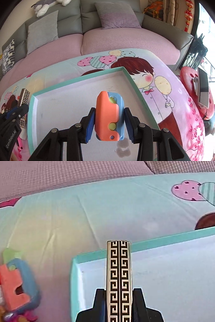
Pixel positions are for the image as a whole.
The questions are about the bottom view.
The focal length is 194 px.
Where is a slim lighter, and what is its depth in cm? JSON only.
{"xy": [118, 296], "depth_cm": 10.6}
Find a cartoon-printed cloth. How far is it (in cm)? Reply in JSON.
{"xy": [54, 229], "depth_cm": 27.0}
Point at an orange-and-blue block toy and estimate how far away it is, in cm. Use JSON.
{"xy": [21, 286], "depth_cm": 20.1}
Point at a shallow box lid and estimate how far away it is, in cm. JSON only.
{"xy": [180, 242], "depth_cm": 21.7}
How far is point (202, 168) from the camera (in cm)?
39.5
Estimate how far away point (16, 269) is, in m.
0.216
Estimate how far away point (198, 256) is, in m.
0.222
